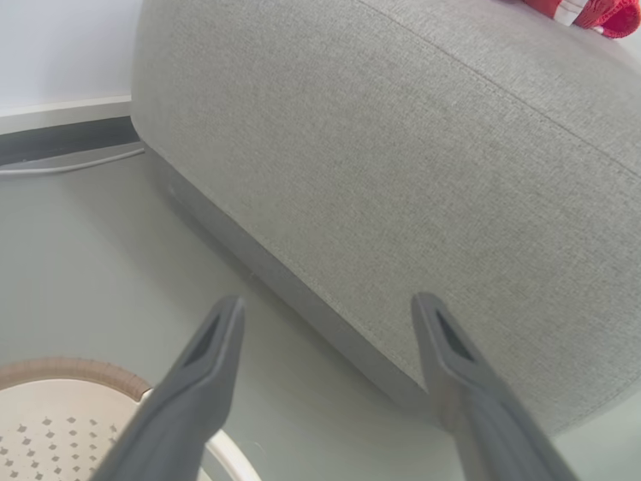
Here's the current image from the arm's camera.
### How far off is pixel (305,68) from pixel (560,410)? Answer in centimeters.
approx 31.3 cm

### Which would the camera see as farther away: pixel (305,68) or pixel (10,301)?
Pixel (10,301) is more distant.

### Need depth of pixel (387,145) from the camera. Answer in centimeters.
Pixel (387,145) sits about 29.5 cm away.

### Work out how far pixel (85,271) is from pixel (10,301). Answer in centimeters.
My estimate is 7.6 cm.

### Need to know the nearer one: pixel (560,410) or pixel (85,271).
The nearer one is pixel (560,410).

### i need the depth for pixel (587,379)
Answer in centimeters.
Somewhere near 26.3 cm.

